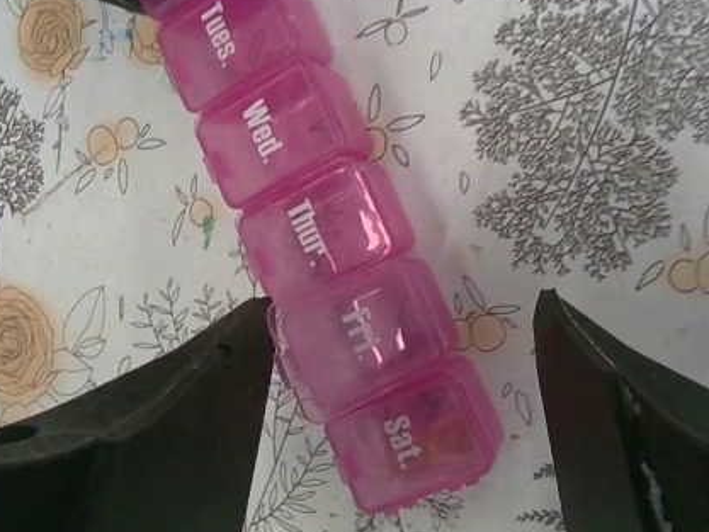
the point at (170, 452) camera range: 89 millimeters
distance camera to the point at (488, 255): 177 millimeters
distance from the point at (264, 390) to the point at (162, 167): 100 millimeters
